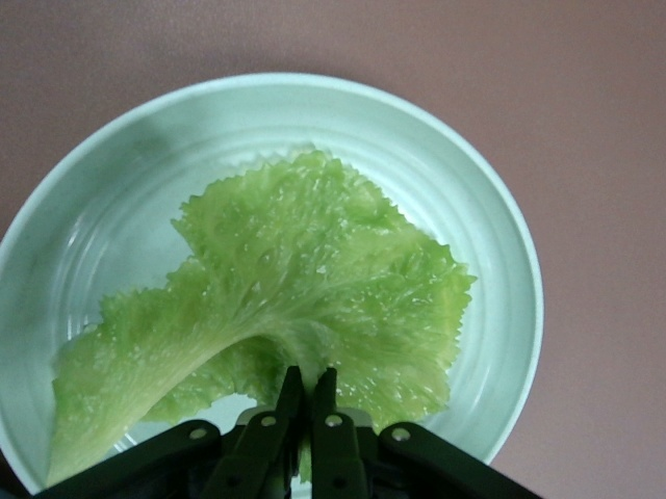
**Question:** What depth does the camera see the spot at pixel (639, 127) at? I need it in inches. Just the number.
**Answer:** 7.0

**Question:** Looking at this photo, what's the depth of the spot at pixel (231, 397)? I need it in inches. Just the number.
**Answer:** 6.4

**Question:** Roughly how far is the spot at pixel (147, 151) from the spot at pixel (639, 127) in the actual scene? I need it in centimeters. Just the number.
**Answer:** 20.3

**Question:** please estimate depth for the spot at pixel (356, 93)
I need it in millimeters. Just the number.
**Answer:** 133

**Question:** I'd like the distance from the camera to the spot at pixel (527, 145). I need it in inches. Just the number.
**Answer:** 6.7

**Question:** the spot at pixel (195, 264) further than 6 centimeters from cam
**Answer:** Yes.

